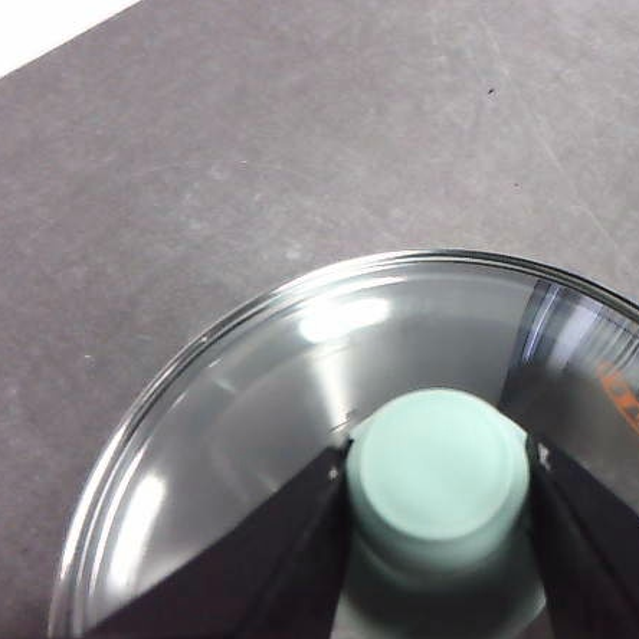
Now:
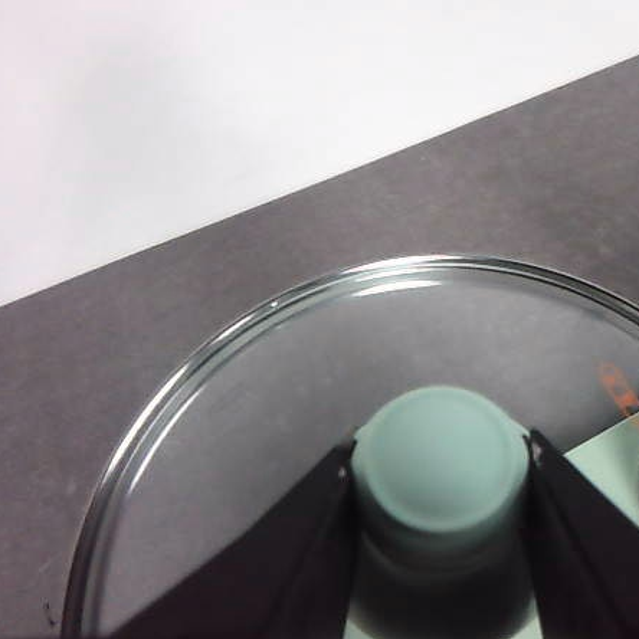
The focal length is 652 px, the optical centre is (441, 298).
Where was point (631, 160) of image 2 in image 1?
[229, 88]
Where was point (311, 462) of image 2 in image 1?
moved
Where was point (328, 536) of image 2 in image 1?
on the gripper
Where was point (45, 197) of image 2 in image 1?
out of view
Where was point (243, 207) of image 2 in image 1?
out of view
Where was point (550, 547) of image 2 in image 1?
on the gripper
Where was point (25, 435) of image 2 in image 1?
out of view
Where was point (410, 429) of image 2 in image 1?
moved
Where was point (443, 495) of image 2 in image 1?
moved
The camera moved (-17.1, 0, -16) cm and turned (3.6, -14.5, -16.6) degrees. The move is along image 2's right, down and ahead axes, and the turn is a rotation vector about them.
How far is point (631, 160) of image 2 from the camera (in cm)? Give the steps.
In image 1: (229, 88)
Lens distortion: small
Corrected for the turn = (229, 88) rotated by (-3.6, 14.5, 16.6) degrees = (459, 113)
Parallax in x = 459 - 631 = -172 px
Pixels from centre = 459 - 441 = 18 px
Depth = (focal length * move right - pixels from centre * move ahead) / parallax = (652 * (-17.1) - 18 * (-16)) / (-172) = (-11149.2 - (-288)) / (-172) = -10861.2 / (-172) = 63.1 cm
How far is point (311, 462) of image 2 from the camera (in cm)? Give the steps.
In image 1: it moved, so can't triangulate
Estimated depth ~ 16.2 cm
